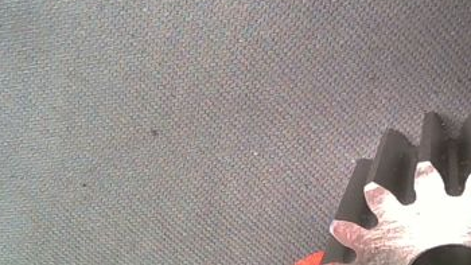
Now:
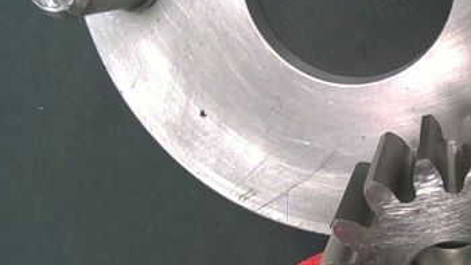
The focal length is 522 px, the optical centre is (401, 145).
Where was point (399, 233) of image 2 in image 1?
moved
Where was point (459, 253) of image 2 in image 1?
moved
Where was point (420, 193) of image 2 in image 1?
moved
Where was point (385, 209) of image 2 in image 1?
moved
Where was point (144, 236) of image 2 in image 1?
out of view
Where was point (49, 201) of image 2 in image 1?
out of view
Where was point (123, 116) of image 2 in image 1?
out of view
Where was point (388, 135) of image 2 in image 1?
moved
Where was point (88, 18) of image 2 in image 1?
out of view
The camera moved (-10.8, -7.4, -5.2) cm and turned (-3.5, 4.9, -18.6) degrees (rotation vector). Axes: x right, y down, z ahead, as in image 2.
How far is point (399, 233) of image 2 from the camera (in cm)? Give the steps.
Match in image 1: it moved, so can't triangulate
Estimated depth ≈ 7.6 cm
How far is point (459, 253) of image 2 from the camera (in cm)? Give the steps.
Match in image 1: it moved, so can't triangulate
Estimated depth ≈ 8.7 cm
